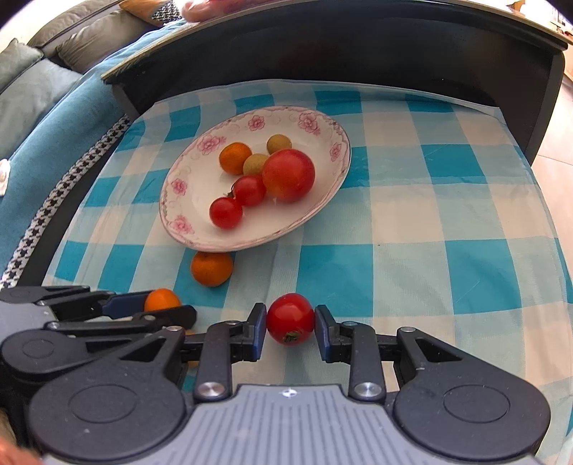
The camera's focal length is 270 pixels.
what depth is point (141, 252) at
I need it in cm.
25.4 cm
Tell me the distance from the viewpoint to point (407, 94). I need it in cm.
25.4 cm
How far is point (150, 126) from me, looking through this camera, in cm?
36.3 cm
How far away does point (367, 72) sit from the point where this was shot, in cm?
25.4 cm
the depth at point (331, 427), in cm?
4.5 cm
How far are point (150, 126) and point (331, 427) from each other, in cm?
46.3 cm
